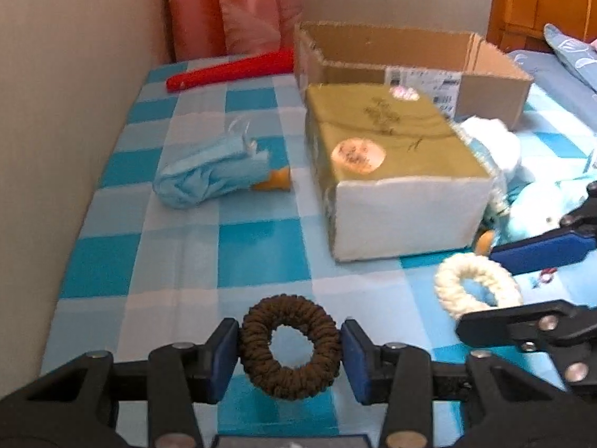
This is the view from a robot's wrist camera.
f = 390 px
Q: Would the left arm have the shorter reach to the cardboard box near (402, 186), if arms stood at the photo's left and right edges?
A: no
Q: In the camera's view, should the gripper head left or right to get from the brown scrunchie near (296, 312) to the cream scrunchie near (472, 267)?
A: right
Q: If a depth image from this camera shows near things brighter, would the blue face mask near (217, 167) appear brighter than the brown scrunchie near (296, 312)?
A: no
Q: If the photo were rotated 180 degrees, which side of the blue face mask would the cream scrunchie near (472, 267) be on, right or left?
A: left
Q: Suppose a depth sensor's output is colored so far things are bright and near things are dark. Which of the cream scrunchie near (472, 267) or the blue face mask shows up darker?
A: the cream scrunchie
